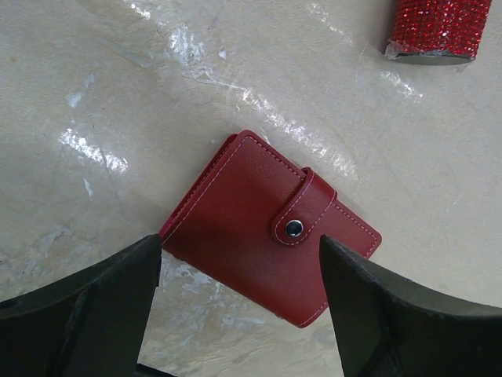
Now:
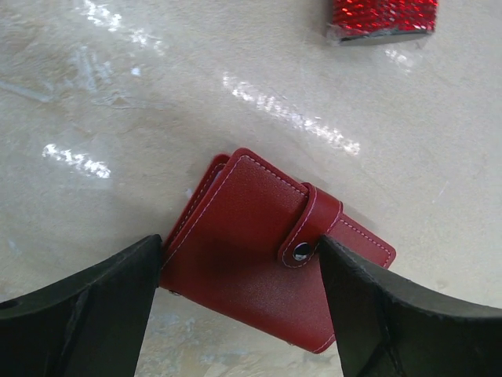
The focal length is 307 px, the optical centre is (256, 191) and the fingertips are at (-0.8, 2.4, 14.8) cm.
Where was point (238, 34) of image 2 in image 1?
[310, 37]
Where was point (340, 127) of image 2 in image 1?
[379, 130]
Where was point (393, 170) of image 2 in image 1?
[417, 175]
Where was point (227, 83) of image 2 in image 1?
[294, 77]
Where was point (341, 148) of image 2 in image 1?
[377, 148]
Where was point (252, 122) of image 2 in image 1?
[308, 113]
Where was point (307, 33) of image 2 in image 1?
[366, 46]
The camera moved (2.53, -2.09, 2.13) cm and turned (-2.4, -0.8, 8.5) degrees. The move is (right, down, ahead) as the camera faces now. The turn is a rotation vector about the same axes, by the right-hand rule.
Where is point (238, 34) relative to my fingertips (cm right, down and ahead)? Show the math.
Match in image 1: (310, 37)
Lens distortion: small
Without the rotation = (310, 37) rotated by (2.4, 0.8, -8.5) degrees = (291, 13)
Parallax in x = 291 - 238 = 53 px
Pixels from centre = 291 - 256 = 35 px
Depth = (focal length × move right - pixels from centre × move ahead) / parallax = (307 × 2.53 - 35 × 2.13) / 53 = (776.71 - 74.55) / 53 = 702.16 / 53 = 13.2 cm
Right of the camera = (x - centre x) × depth / focal length = (238 - 256) × 13.2 / 307 = -0.8 cm
Down from the camera = (y - centre y) × depth / focal length = (34 - 191) × 13.2 / 307 = -6.8 cm
From the fingertips = (right, down, depth) - fingertips = (-0.8, -6.8, 13.2) - (-0.8, 2.4, 14.8) = (0.0, -9.2, -1.6) cm
Between the fingers? no
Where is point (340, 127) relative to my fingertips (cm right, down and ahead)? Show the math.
Match in image 1: (379, 130)
Lens distortion: small
Without the rotation = (379, 130) rotated by (2.4, 0.8, -8.5) degrees = (374, 98)
Parallax in x = 374 - 340 = 34 px
Pixels from centre = 374 - 256 = 118 px
Depth = (focal length × move right - pixels from centre × move ahead) / parallax = (307 × 2.53 - 118 × 2.13) / 34 = (776.71 - 251.34) / 34 = 525.37 / 34 = 15.5 cm
Right of the camera = (x - centre x) × depth / focal length = (340 - 256) × 15.5 / 307 = 4.2 cm
Down from the camera = (y - centre y) × depth / focal length = (127 - 191) × 15.5 / 307 = -3.2 cm
From the fingertips = (right, down, depth) - fingertips = (4.2, -3.2, 15.5) - (-0.8, 2.4, 14.8) = (5.0, -5.6, 0.7) cm
Between the fingers? no
